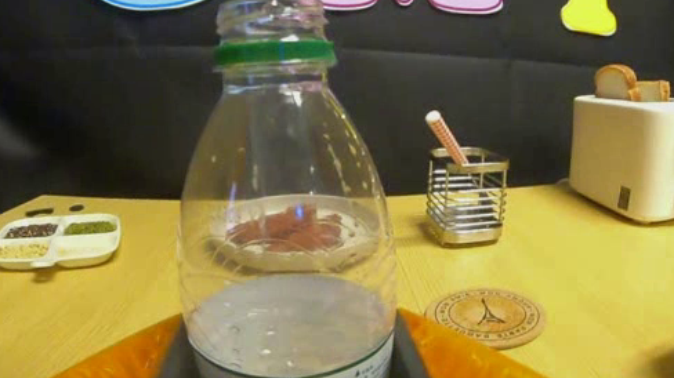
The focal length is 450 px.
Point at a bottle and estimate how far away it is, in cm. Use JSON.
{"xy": [286, 236], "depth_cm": 10.1}
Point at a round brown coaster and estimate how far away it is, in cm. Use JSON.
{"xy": [495, 316], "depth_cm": 26.5}
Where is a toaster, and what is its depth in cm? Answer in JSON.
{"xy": [637, 171], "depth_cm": 44.8}
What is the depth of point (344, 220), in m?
0.104
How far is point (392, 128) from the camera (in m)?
0.728
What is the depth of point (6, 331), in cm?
25.3
